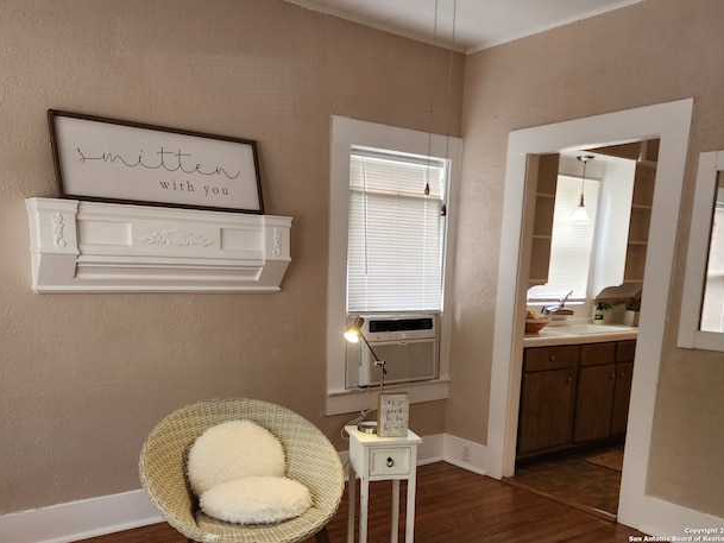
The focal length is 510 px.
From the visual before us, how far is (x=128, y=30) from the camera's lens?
2245 millimetres

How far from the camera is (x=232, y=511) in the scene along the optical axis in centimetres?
179

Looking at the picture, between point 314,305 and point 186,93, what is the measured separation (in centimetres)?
128

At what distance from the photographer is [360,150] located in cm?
302

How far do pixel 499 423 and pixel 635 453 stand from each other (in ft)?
2.54

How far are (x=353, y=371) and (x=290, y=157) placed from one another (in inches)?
50.9

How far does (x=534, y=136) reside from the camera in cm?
295

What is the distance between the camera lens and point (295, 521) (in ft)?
5.96

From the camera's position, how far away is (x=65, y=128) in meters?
2.12

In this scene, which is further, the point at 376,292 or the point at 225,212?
the point at 376,292

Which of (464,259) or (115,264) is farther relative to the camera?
(464,259)

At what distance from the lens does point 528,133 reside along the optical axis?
2977 millimetres

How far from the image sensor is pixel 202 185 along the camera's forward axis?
7.92ft

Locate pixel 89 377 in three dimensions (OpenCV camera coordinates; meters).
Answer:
(-1.23, 0.48, 2.27)

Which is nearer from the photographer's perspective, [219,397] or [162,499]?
[162,499]

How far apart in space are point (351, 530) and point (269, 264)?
1.29 metres

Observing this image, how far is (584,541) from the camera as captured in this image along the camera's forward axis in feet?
8.12

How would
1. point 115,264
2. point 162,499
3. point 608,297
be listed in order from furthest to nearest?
point 608,297 → point 115,264 → point 162,499

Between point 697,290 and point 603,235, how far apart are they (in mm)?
2225

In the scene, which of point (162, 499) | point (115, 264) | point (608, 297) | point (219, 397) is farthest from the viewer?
point (608, 297)

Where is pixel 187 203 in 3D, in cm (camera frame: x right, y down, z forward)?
(-82, -32, 237)

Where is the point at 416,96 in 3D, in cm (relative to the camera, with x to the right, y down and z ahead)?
(34, -108, 314)

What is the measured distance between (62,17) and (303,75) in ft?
3.70
